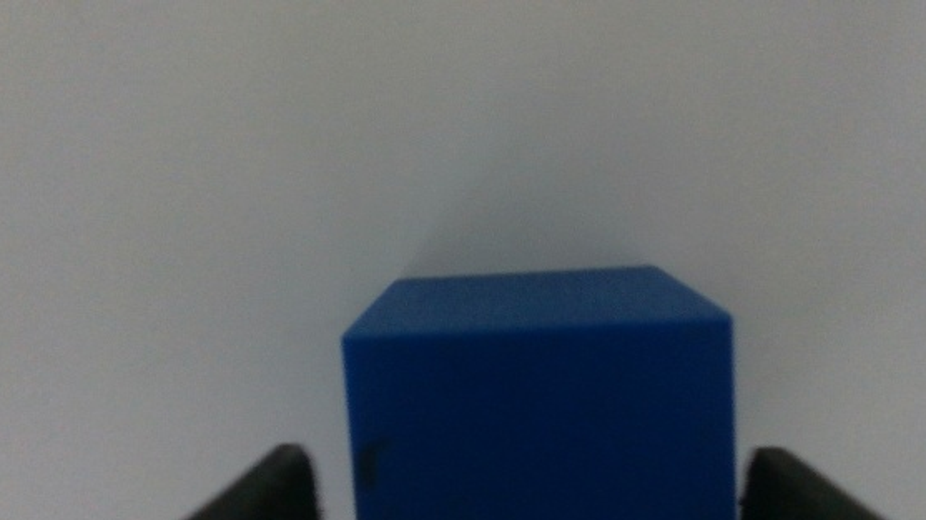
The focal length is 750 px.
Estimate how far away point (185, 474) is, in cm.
17.2
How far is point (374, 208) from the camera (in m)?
0.16
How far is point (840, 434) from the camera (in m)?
0.16
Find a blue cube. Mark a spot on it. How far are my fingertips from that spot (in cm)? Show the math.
Where the fingertips would meet: pixel (531, 497), depth ≈ 11.9 cm
Blue cube: pixel (539, 431), depth ≈ 10.9 cm
Ahead = object depth − fingertip depth = 10.9 − 11.9 = -1.0 cm
Right of the fingertips ≈ 0.1 cm
Down from the fingertips ≈ -1.2 cm
Distance = √(ahead² + right² + down²) = √((-1.0)² + 0.1² + (-1.2)²) = 1.6 cm
